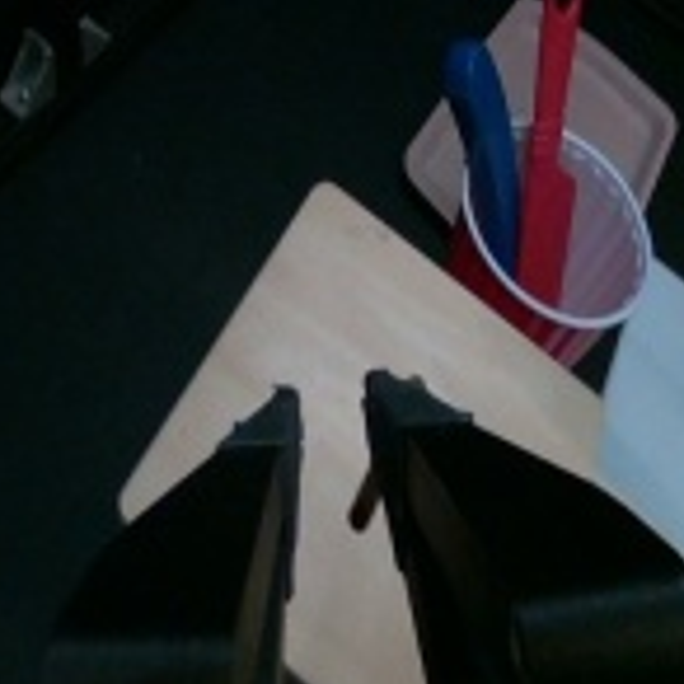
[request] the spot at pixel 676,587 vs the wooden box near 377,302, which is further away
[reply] the wooden box near 377,302
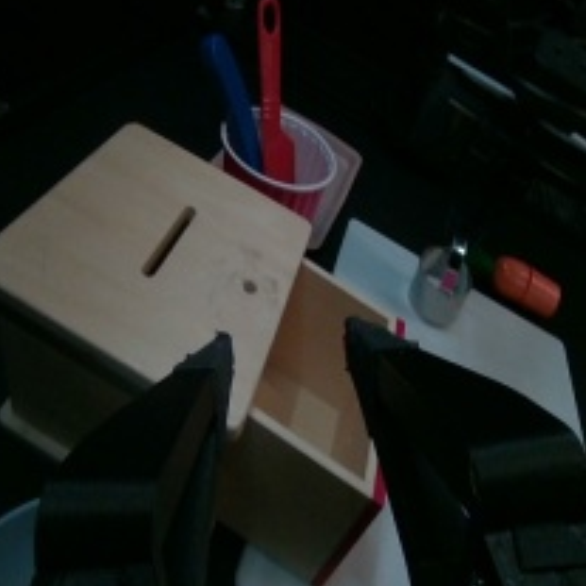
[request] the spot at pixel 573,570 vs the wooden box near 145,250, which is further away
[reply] the wooden box near 145,250
